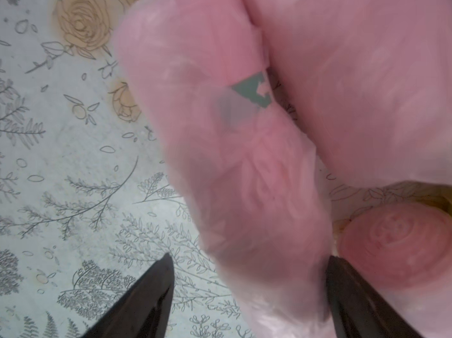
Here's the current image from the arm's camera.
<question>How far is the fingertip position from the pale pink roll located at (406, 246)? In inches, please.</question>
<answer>2.6 inches</answer>
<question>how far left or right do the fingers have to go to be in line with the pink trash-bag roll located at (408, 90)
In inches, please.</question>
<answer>Right: 1.7 inches</answer>
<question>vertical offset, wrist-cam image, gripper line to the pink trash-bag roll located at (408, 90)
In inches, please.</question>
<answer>Up: 3.0 inches</answer>
